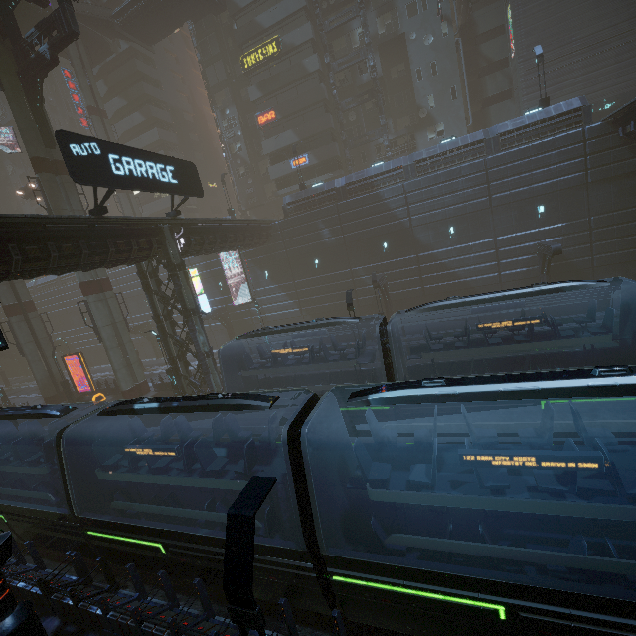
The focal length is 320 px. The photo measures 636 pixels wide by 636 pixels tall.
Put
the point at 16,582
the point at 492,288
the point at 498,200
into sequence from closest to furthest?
the point at 16,582
the point at 498,200
the point at 492,288

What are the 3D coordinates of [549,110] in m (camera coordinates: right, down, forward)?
(16.32, -14.64, 22.47)

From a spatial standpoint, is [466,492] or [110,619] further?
[110,619]

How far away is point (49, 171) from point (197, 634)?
94.9ft

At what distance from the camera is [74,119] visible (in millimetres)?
62625

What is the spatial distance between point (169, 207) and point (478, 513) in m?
53.8

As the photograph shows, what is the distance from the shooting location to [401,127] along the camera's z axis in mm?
40031

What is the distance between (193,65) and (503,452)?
72.6 meters

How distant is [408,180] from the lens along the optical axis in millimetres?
26312

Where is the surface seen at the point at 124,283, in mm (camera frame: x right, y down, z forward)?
(-24407, -4329, 40156)

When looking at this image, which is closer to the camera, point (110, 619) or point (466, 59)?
point (110, 619)

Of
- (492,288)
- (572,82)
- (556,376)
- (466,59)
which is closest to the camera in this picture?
(556,376)

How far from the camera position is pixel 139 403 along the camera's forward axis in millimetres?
9344

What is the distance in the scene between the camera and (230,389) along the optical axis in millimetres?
15750

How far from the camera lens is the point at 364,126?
37375 mm

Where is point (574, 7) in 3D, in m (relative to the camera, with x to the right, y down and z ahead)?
(22.47, -27.16, 27.81)

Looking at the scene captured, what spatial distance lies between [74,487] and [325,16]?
4852 cm

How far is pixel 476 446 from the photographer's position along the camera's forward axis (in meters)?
7.03

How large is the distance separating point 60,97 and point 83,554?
81.7 metres

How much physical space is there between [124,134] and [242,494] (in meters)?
60.7

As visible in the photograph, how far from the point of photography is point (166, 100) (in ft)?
158

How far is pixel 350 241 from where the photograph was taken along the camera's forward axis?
94.8 ft
